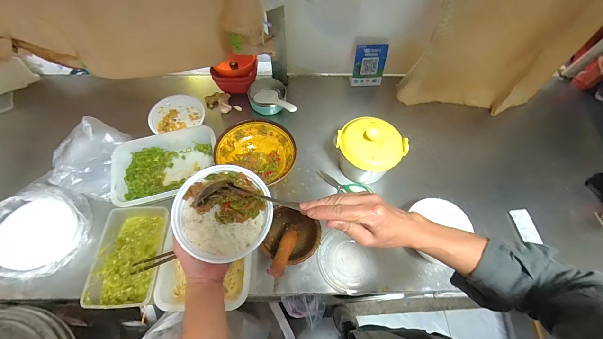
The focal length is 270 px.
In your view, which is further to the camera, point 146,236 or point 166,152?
point 166,152

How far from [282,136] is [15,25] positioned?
835mm

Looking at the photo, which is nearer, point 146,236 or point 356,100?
point 146,236

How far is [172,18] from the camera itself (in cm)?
90.0

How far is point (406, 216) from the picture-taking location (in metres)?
0.384

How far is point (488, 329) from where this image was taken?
1.288 meters

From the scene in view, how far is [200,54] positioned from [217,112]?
238mm

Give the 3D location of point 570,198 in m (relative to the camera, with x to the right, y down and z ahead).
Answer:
(0.833, 0.090, 0.828)

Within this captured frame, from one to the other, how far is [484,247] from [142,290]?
2.360 feet

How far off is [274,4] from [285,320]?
109.2cm

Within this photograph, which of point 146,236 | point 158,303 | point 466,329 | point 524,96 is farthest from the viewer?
point 466,329

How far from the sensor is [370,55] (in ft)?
3.075

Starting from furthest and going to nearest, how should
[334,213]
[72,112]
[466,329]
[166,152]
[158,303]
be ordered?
[466,329] > [72,112] > [166,152] > [158,303] > [334,213]

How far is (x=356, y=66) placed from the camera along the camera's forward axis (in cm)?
96.2

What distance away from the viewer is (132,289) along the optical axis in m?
0.651

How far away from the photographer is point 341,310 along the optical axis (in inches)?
51.24

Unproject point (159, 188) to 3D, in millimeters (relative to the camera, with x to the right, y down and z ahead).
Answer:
(-402, 54, 773)

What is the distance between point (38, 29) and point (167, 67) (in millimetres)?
347

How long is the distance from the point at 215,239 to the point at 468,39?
0.962 metres

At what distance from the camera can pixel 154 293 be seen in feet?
1.948

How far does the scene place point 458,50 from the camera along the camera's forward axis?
91.1 centimetres

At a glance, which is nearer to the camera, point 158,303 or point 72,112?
point 158,303

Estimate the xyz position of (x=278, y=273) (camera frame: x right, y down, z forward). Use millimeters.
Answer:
(-47, 216, 559)
